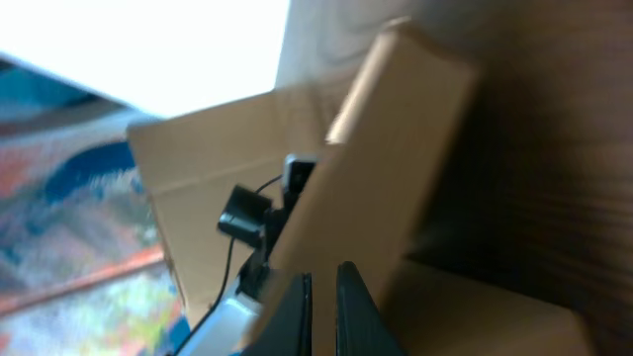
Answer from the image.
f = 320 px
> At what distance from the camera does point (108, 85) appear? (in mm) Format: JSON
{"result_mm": 579}
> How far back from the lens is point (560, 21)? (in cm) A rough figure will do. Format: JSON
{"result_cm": 10}
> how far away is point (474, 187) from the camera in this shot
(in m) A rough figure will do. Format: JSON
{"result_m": 0.16}
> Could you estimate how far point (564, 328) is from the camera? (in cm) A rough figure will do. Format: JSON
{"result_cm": 12}
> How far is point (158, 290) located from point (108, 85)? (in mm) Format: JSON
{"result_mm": 735}
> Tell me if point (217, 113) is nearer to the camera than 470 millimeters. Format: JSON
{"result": false}
